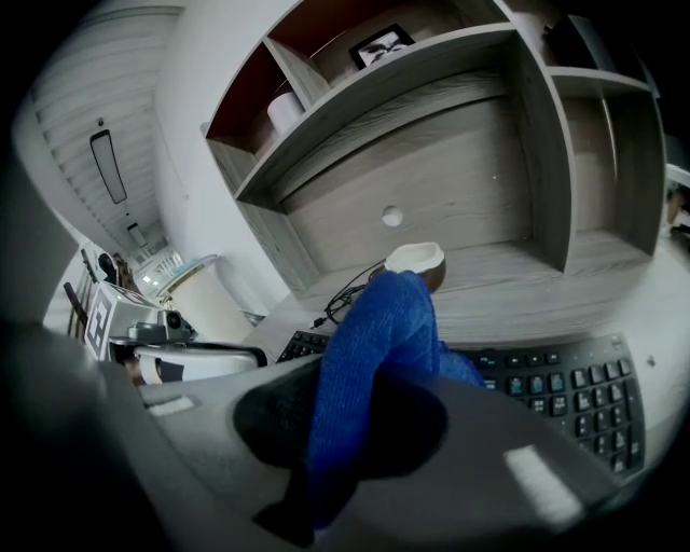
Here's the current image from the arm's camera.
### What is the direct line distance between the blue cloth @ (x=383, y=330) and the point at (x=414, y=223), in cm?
They're about 34 centimetres apart.

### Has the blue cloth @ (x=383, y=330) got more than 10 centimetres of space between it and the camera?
No.

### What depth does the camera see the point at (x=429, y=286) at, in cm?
The camera is 23 centimetres from the point at (x=429, y=286).

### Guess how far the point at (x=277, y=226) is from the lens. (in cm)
I'd say 46 centimetres.

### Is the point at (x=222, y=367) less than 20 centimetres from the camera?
Yes.

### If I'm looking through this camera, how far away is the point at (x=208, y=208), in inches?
The depth is 33 inches.

